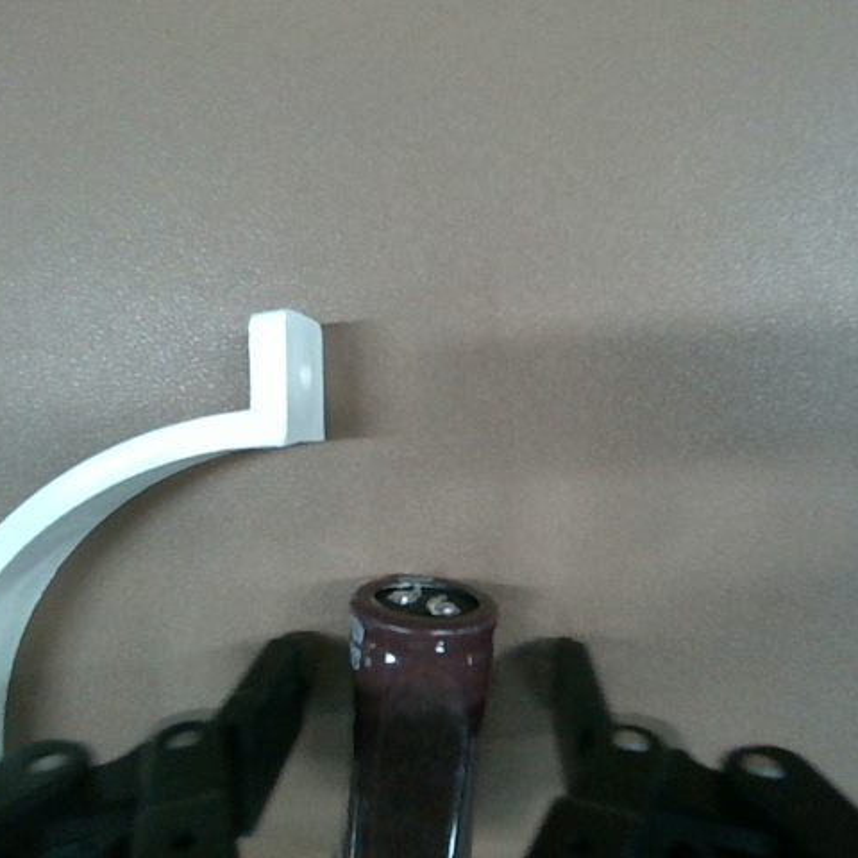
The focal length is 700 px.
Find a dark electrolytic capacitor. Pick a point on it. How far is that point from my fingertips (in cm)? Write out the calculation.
Where the fingertips would meet: at (425, 698), depth: about 16.4 cm
Dark electrolytic capacitor: at (420, 630), depth: about 12.7 cm
Forward = object depth - fingertip depth = 12.7 - 16.4 = -3.7 cm
Right of the fingertips: about 0.2 cm
Down from the fingertips: about -2.7 cm
Total distance = sqrt(forward^2 + right^2 + down^2) = sqrt((-3.7)^2 + 0.2^2 + (-2.7)^2) = 4.6 cm
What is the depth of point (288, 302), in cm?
14.9
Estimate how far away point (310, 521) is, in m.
0.15
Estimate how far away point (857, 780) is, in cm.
15.6
